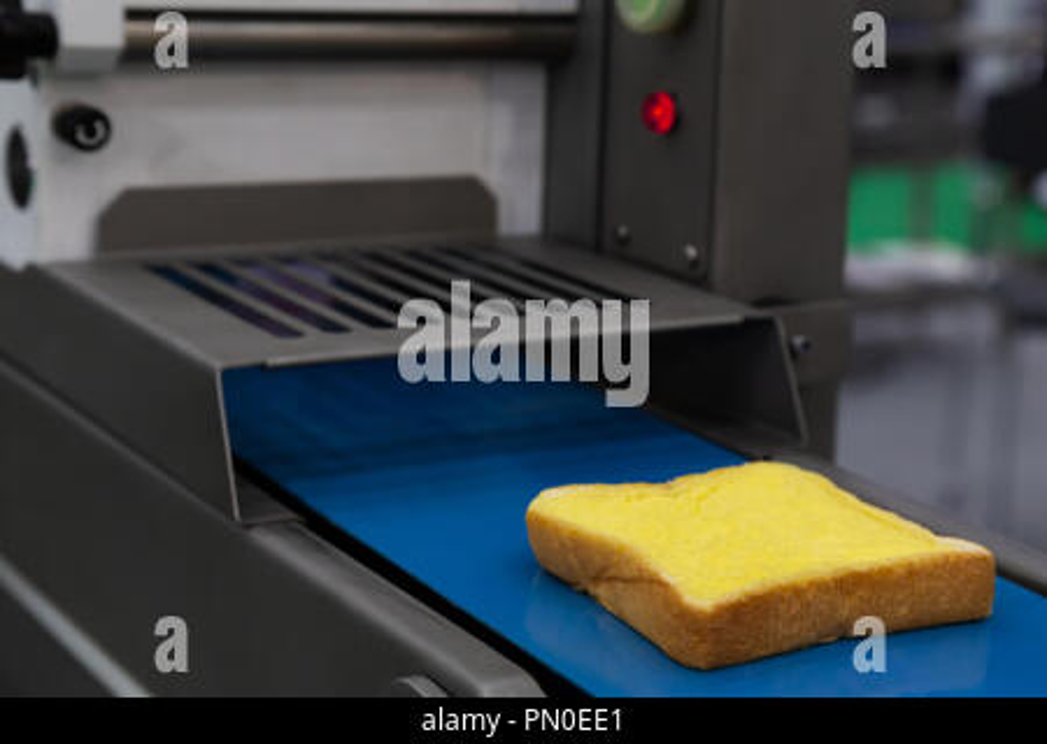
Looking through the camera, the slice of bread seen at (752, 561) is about 0.77 metres away.
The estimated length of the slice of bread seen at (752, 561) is 0.14 metres.
